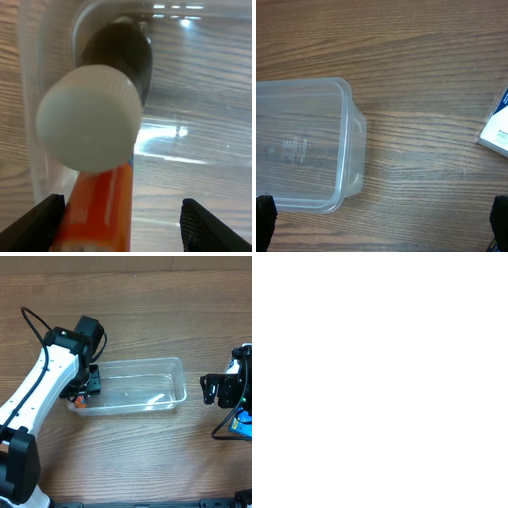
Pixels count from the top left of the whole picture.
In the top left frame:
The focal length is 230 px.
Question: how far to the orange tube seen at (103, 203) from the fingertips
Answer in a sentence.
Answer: Distance from the claw tips to the orange tube seen at (103, 203) is estimated at 1.5 centimeters.

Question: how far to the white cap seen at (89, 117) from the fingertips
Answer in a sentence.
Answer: Distance from the claw tips to the white cap seen at (89, 117) is estimated at 5.3 centimeters.

